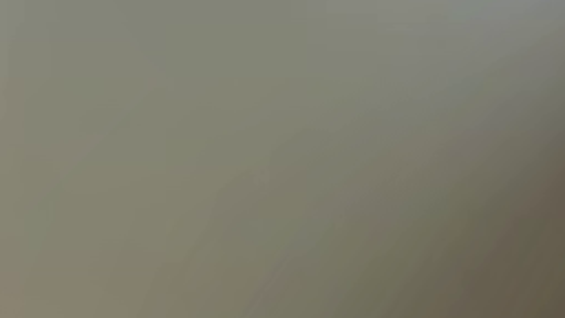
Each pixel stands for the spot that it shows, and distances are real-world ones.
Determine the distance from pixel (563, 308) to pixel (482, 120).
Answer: It's about 0.189 meters.
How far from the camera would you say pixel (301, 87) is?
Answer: It's roughly 0.604 meters from the lens.
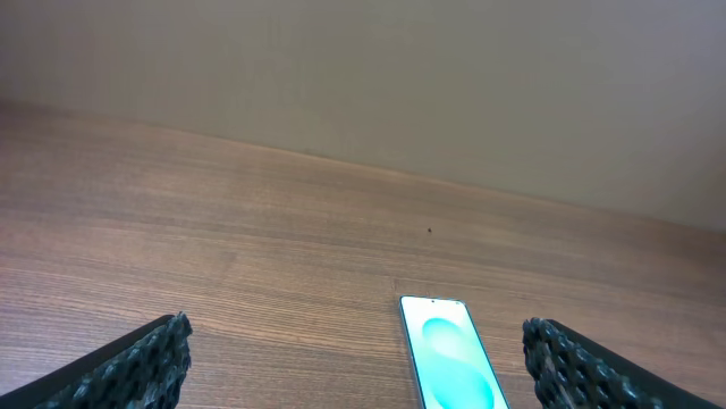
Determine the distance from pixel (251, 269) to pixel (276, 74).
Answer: It's about 0.328 meters.
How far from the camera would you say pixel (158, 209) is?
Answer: It's roughly 0.403 meters from the lens.
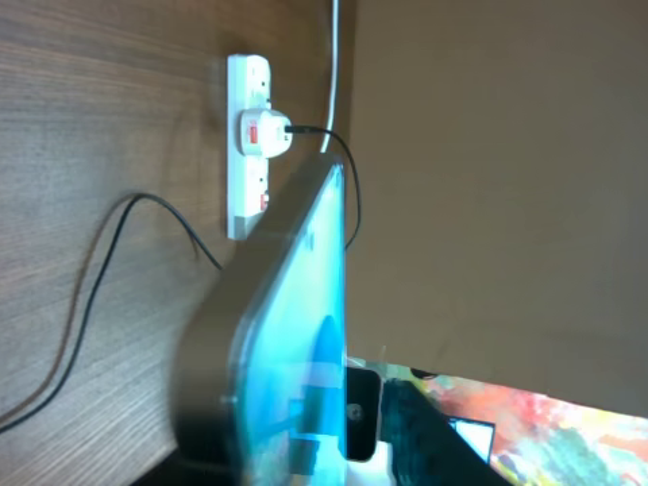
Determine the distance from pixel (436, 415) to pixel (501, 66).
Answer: It's about 0.785 meters.
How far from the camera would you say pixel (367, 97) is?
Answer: It's roughly 0.825 meters from the lens.
